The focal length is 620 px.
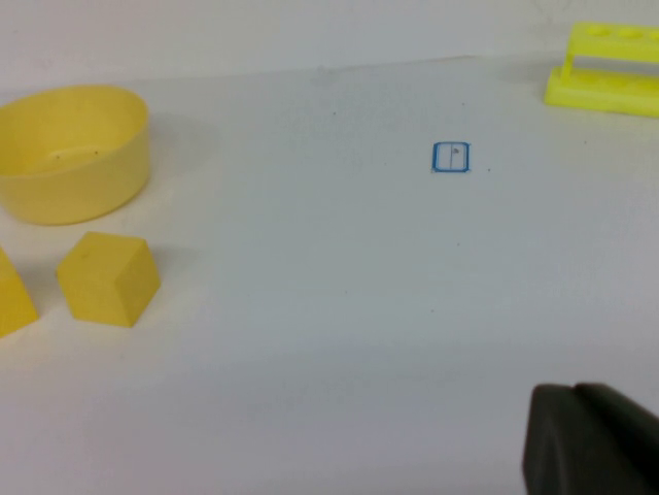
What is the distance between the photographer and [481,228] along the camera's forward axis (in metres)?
0.41

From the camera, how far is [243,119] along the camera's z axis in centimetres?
53.8

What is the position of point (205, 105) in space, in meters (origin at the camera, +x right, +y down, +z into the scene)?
(-0.109, -0.139, 0.561)

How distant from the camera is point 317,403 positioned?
12.43 inches

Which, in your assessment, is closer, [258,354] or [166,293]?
[258,354]

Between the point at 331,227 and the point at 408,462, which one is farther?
the point at 331,227

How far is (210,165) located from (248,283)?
141 millimetres

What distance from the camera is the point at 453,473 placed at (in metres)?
0.28

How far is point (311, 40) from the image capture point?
585 mm

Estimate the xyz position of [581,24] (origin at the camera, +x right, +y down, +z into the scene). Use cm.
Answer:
(20.6, -19.2, 51.3)

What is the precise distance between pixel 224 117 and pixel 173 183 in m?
0.10

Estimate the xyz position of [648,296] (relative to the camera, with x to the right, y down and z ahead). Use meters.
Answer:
(0.181, 0.020, 0.355)

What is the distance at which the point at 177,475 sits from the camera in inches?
11.46

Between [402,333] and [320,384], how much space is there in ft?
0.18

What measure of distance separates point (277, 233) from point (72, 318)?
136mm

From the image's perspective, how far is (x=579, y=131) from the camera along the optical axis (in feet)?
1.60

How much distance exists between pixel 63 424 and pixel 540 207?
0.32 meters

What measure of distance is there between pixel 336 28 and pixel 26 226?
0.32 m

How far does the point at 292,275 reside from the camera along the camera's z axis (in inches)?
15.24

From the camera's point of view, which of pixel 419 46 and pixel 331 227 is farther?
pixel 419 46

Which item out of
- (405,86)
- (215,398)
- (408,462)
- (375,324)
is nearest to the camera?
(408,462)

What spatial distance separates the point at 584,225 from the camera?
405 mm

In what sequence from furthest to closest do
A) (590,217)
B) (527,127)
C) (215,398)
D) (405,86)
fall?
(405,86), (527,127), (590,217), (215,398)
